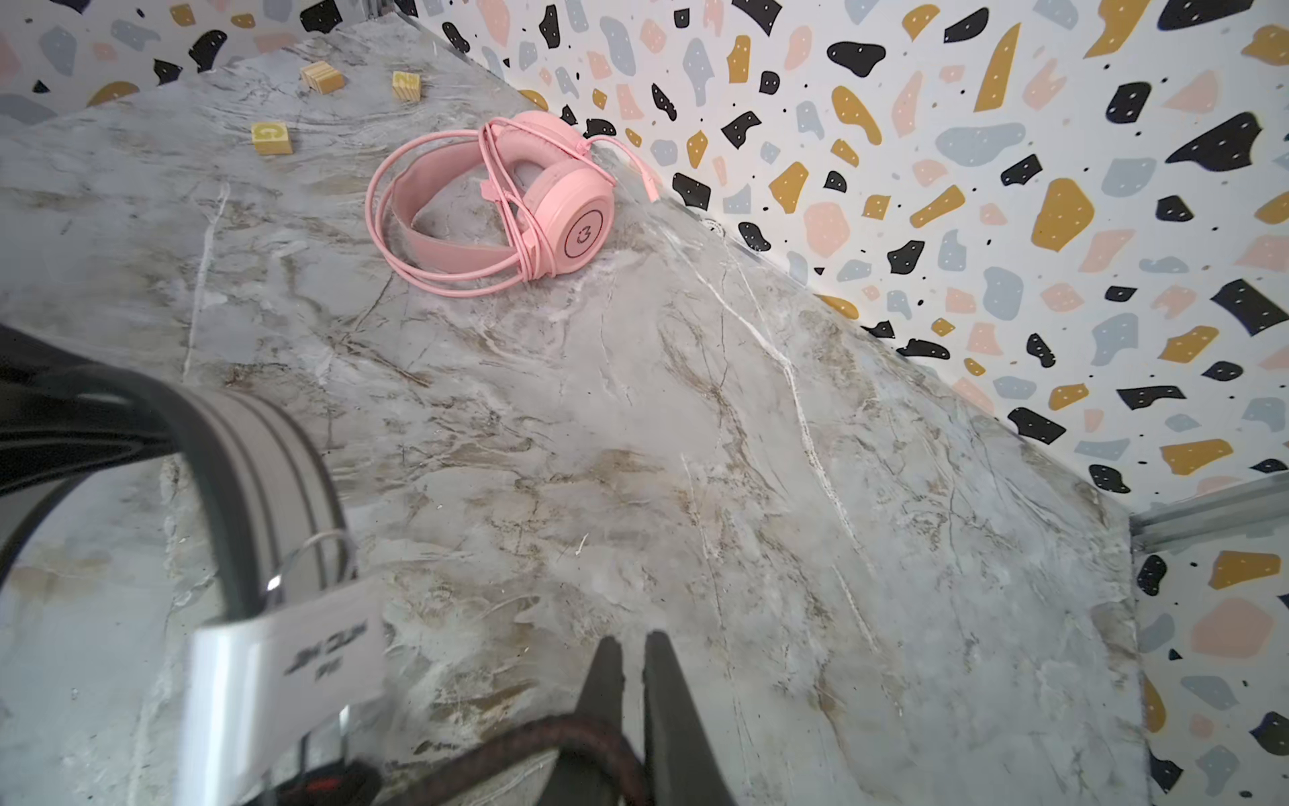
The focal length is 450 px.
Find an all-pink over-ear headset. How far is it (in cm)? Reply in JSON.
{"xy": [557, 233], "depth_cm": 40.7}
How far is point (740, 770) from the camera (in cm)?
30.8
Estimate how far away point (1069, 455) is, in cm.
54.3
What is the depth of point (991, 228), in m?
0.450
